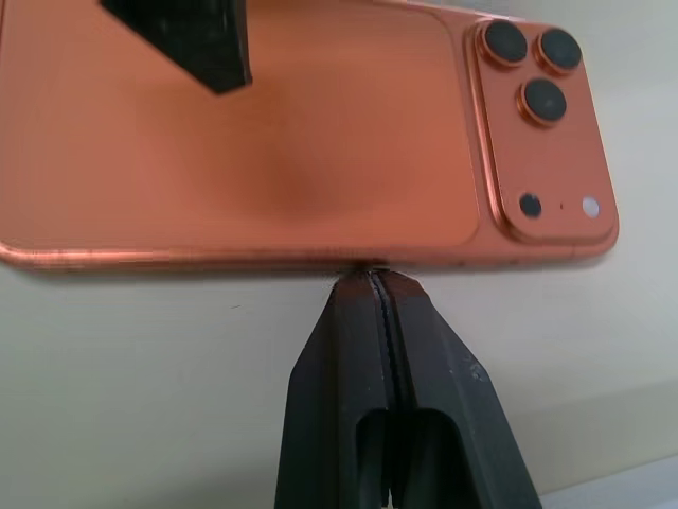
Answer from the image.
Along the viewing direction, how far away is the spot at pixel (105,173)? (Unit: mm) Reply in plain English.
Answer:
Roughly 84 millimetres from the viewpoint.
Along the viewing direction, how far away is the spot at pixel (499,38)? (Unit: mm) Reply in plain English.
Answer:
Roughly 113 millimetres from the viewpoint.
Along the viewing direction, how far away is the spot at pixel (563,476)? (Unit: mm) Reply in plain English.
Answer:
Roughly 96 millimetres from the viewpoint.
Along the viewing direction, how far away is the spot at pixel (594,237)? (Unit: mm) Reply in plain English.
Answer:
Roughly 108 millimetres from the viewpoint.
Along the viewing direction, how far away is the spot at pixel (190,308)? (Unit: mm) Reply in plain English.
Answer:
Roughly 88 millimetres from the viewpoint.
